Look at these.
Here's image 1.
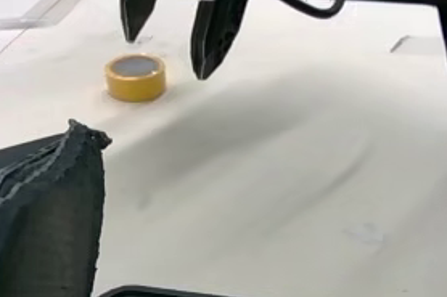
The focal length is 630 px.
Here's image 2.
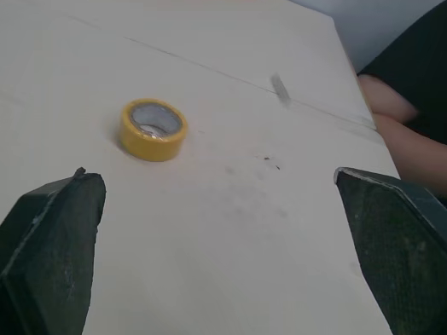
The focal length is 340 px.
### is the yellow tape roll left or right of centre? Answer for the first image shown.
left

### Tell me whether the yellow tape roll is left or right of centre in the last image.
left

